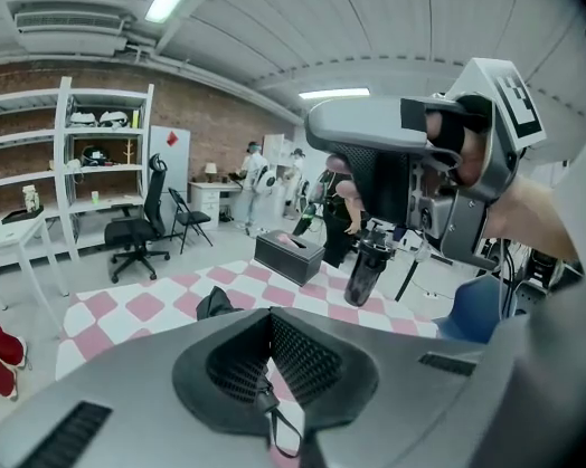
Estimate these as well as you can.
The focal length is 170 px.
What's the spatial distance between the black office chair at <134, 236> and the brick wall at <216, 120>? -> Roughly 2.64 meters in a straight line.
What's the as-the-crow-flies distance from the spot at <352, 84> to the spot at <340, 91>? -> Around 0.62 meters.
Is the black office chair at <134, 236> further back in the scene than the brick wall at <216, 120>? Yes or no? -> no
How far back from the lens is the spot at <153, 137>? -> It's about 1.45 meters away.
